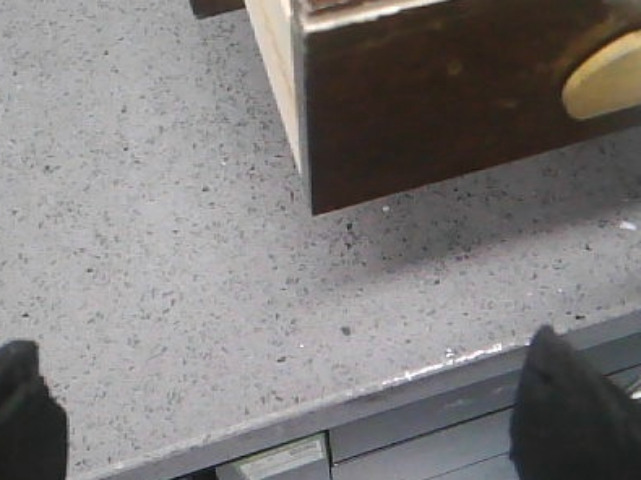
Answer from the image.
Along the camera's viewing axis, point [262, 291] is 0.298 m out.
The depth of point [54, 195] is 0.318 m.
Between point [262, 291] and point [31, 302], the distance is 0.088 m.
In this image, the depth of point [132, 143] is roughly 0.327 m.
When point [601, 432] and point [615, 377] are compared by camera distance, the farther is point [615, 377].
